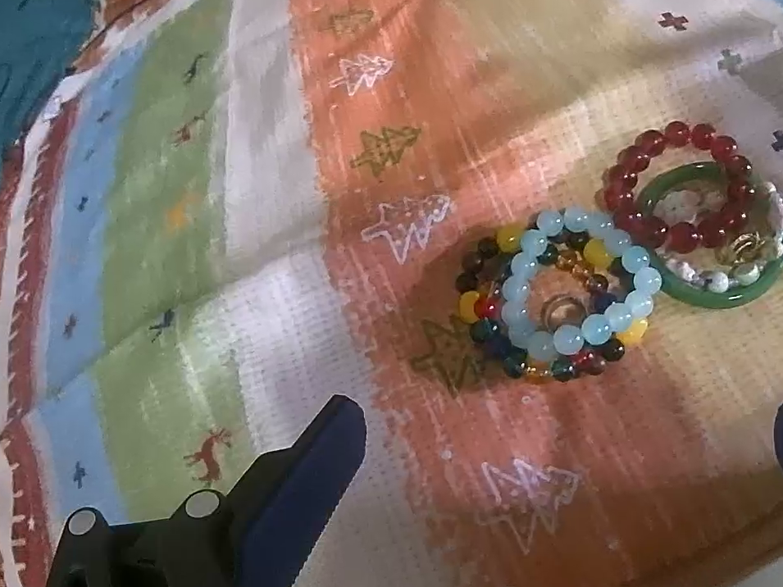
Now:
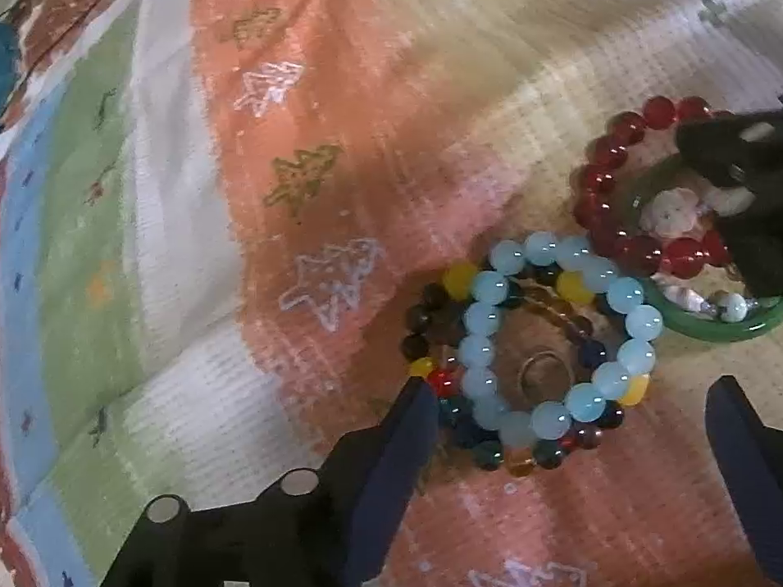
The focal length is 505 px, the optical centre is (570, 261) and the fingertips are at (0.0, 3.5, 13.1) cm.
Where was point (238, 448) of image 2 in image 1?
[298, 350]
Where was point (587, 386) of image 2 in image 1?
[599, 316]
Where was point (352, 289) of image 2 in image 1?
[424, 232]
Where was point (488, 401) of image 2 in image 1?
[520, 325]
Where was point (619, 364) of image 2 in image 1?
[625, 305]
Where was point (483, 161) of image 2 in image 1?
[539, 151]
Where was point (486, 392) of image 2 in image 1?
[520, 319]
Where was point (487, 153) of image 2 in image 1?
[543, 146]
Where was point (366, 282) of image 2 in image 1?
[436, 228]
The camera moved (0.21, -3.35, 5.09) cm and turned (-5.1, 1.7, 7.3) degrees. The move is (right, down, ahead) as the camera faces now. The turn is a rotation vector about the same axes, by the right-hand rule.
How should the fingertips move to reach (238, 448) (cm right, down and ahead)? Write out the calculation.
Same point in image 1: (298, 350)
Lens distortion: too large to triangulate
Estimated depth: about 15.2 cm
Right of the camera: about -12.6 cm
Down from the camera: about 7.1 cm
From the fingertips = (right, down, depth) - fingertips = (-12.6, 7.1, 15.2) - (0.0, 3.5, 13.1) = (-12.6, 3.6, 2.1) cm
Is that point where the fingertips would close? no
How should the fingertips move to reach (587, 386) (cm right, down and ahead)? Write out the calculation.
Same point in image 1: (599, 316)
Lens distortion: small
Corrected for the turn = (599, 316) rotated by (5.1, -1.7, -7.3) degrees = (588, 268)
Parallax in y = 268 - 386 = -118 px
Pixels from centre = 268 - 261 = 7 px
Depth = (focal length * move down - pixels from centre * move ahead) / parallax = (505 * (-3.35) - 7 * 5.09) / (-118) = (-1691.75 - 35.63) / (-118) = -1727.38 / (-118) = 14.6 cm
Right of the camera = (x - centre x) * depth / focal length = (587 - 570) * 14.6 / 505 = 0.5 cm
Down from the camera = (y - centre y) * depth / focal length = (386 - 261) * 14.6 / 505 = 3.6 cm
From the fingertips = (right, down, depth) - fingertips = (0.5, 3.6, 14.6) - (0.0, 3.5, 13.1) = (0.5, 0.1, 1.5) cm
Is that point where the fingertips would close? no
